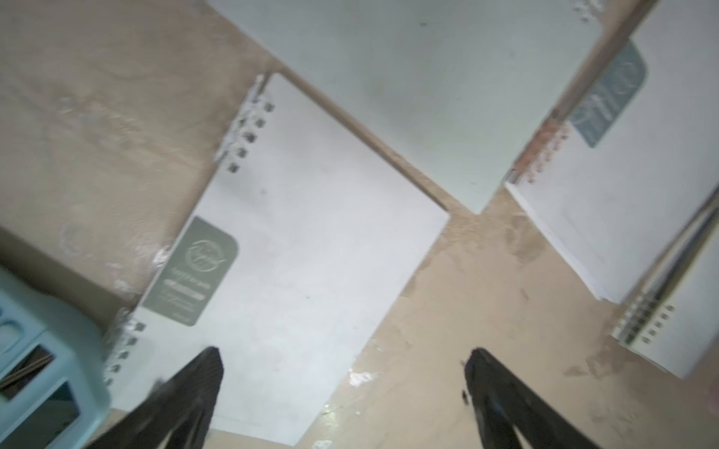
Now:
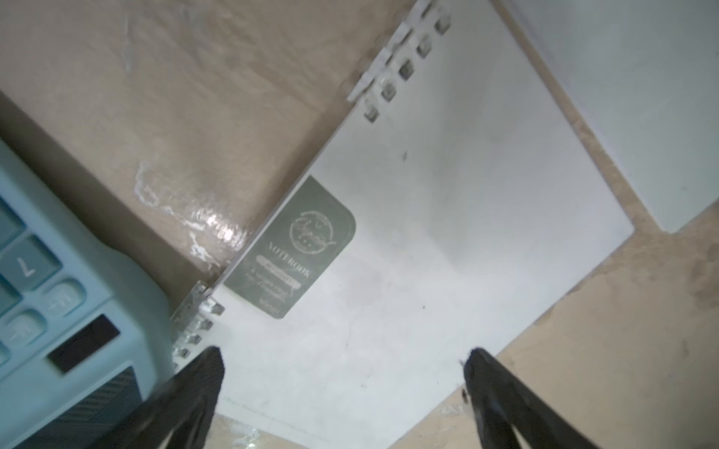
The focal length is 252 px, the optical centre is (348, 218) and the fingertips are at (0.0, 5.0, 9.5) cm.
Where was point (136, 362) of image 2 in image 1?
[72, 378]
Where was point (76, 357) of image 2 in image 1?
[19, 384]
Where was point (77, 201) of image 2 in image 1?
[11, 263]
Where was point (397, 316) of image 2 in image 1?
[289, 308]
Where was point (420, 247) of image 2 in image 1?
[293, 253]
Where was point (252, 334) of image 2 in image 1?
[171, 342]
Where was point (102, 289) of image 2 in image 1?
[37, 325]
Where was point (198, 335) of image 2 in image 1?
[127, 350]
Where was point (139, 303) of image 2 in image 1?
[68, 332]
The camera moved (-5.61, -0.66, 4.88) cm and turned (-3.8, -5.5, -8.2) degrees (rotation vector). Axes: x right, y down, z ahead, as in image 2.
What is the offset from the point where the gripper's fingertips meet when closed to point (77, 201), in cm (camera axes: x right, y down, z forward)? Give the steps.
Match in image 1: (11, 263)
Lens distortion: small
With the camera's turn undone = (11, 263) rotated by (3.8, 5.5, 8.2) degrees = (70, 201)
Disparity in x = 70 − 77 = -7 px, too small to triangulate
Depth by eye ≈ 10.1 cm
Right of the camera = (x − centre x) × depth / focal length = (77 − 348) × 10.1 / 252 = -10.9 cm
Down from the camera = (y − centre y) × depth / focal length = (201 − 218) × 10.1 / 252 = -0.7 cm
From the fingertips = (right, down, depth) − fingertips = (-10.9, -0.7, 10.1) − (0.0, 5.0, 9.5) = (-10.9, -5.7, 0.6) cm
Between the fingers? no
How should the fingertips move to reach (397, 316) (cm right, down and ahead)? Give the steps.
Match in image 1: (289, 308)
Lens distortion: small
With the camera's turn undone = (289, 308) rotated by (3.8, 5.5, 8.2) degrees = (304, 281)
Disparity in x = 304 − 397 = -93 px
Pixels from centre = 304 − 348 = -44 px
Depth = (focal length × move right − pixels from centre × move ahead) / disparity = (252 × (-5.61) − (-44) × 4.88) / (-93) = (-1413.72 − (-214.72)) / (-93) = -1199 / (-93) = 12.9 cm
Right of the camera ≈ 2.5 cm
Down from the camera ≈ 4.7 cm
From the fingertips = (right, down, depth) − fingertips = (2.5, 4.7, 12.9) − (0.0, 5.0, 9.5) = (2.5, -0.3, 3.4) cm
Between the fingers? no
